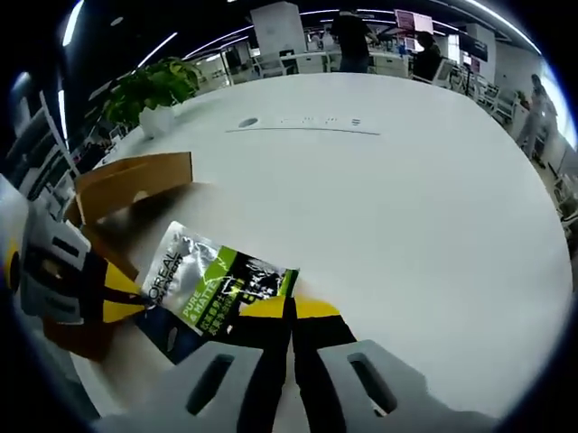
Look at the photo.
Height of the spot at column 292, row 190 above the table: 0.0 inches
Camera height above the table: 5.3 inches
